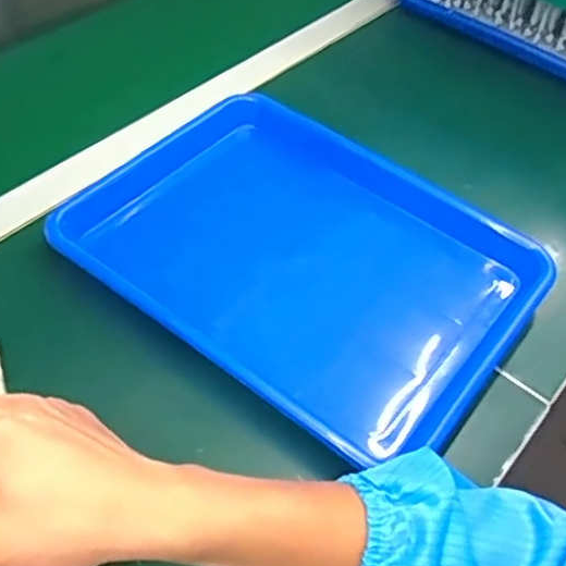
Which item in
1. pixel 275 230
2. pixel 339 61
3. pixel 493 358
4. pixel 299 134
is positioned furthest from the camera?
pixel 339 61

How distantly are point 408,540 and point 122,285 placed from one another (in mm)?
271

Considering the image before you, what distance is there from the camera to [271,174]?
60.7 centimetres

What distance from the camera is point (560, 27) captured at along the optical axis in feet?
2.591

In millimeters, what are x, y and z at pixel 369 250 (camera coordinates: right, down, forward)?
(70, -26, 570)

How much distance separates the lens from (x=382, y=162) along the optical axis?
23.85 inches

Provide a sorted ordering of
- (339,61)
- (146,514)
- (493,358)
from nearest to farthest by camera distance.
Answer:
(146,514) < (493,358) < (339,61)

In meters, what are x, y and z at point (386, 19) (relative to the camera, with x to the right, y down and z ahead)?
(0.120, -0.303, 0.811)

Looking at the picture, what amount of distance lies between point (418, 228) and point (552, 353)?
0.156m

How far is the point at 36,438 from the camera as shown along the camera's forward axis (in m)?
0.331

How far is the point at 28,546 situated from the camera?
313mm

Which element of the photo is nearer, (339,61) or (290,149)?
(290,149)

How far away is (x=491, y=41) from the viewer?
777 mm

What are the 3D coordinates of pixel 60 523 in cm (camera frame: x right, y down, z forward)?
(-9.6, 10.4, 31.5)

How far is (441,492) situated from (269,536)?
3.43 inches

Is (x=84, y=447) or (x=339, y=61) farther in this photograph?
(x=339, y=61)

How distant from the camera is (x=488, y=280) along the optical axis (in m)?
0.551

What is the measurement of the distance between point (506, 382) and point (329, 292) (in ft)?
0.480

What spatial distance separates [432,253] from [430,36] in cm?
34.1

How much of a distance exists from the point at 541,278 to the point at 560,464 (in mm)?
934

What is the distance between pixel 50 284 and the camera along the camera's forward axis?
1.733 feet

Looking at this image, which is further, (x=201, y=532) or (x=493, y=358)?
(x=493, y=358)

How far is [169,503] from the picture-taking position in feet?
1.080
